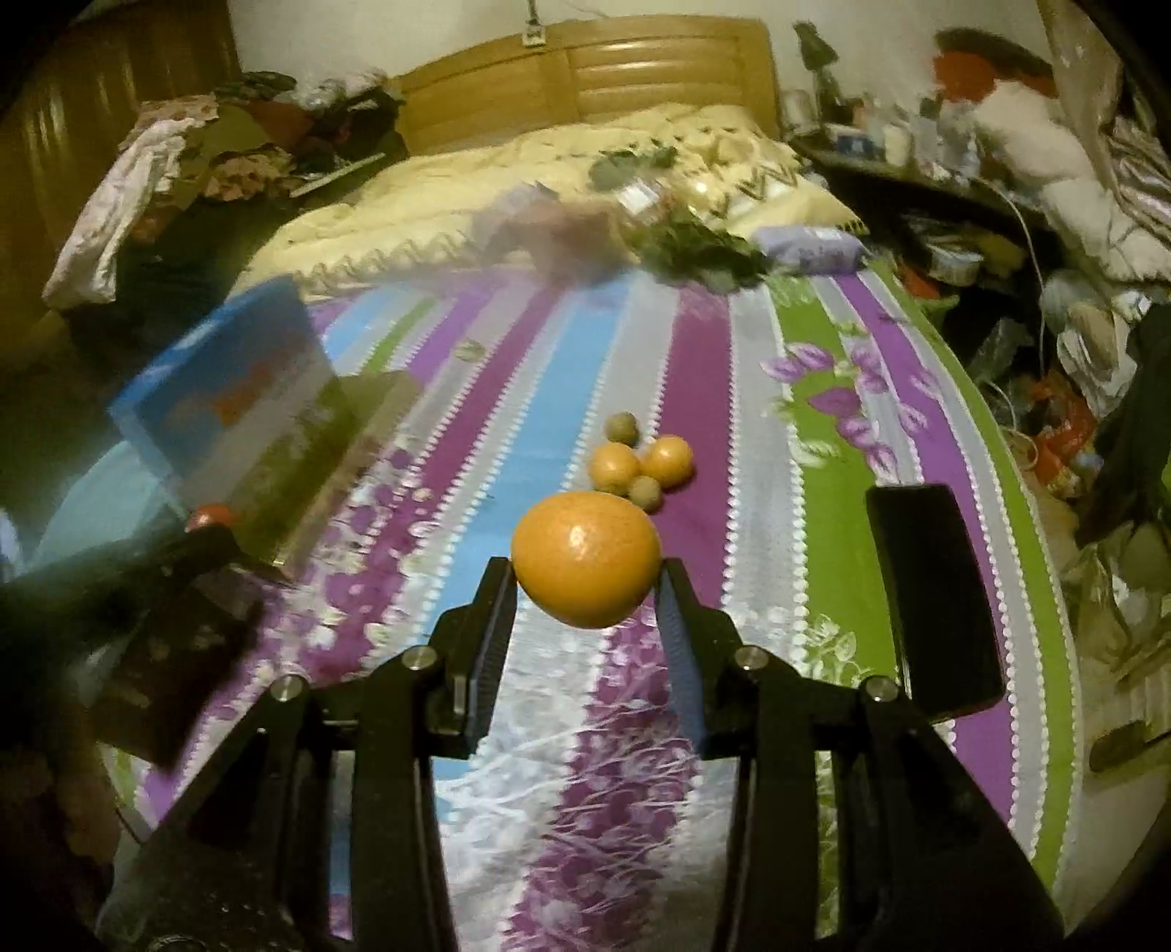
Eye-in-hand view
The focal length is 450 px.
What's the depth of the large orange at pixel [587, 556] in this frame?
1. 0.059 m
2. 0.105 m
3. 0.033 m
2.
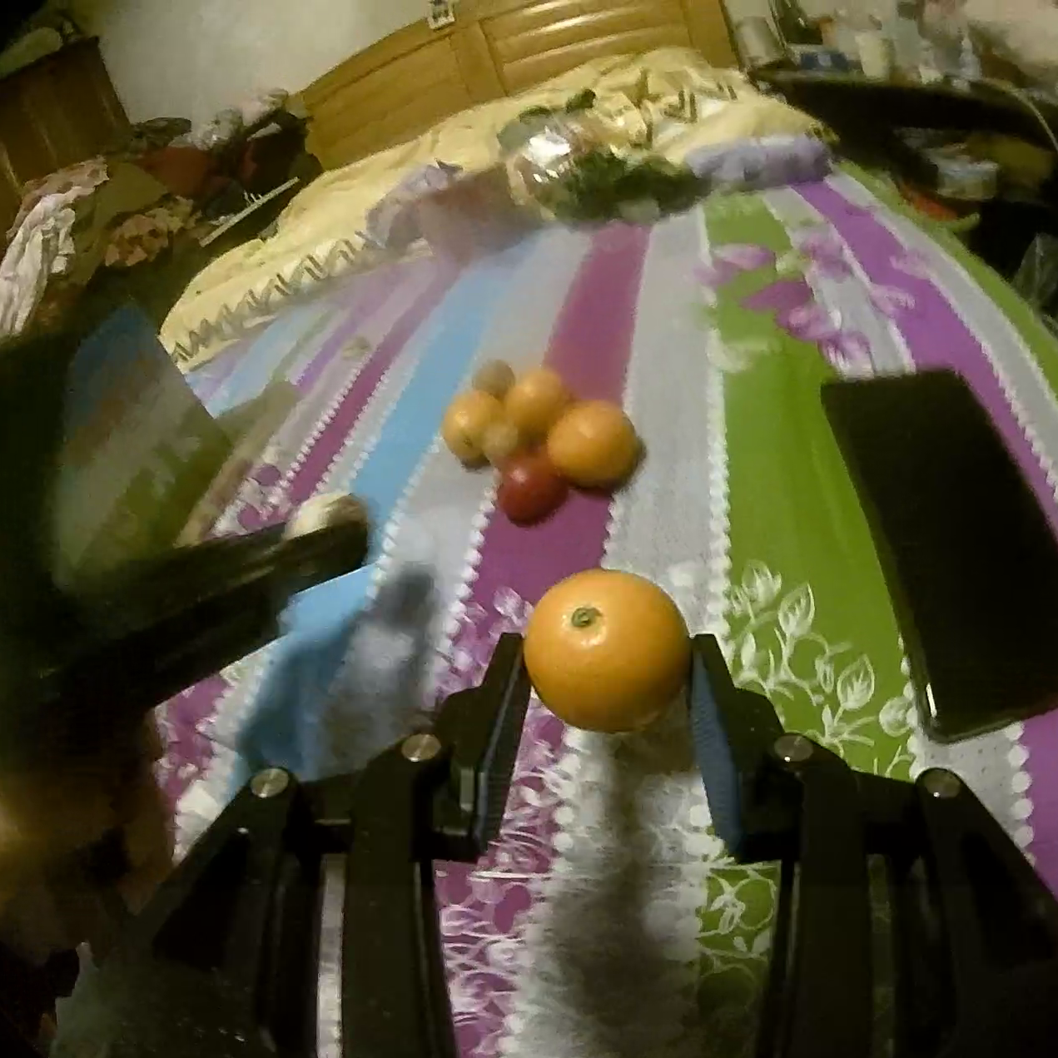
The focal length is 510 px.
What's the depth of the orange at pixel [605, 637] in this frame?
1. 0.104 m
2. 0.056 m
1.
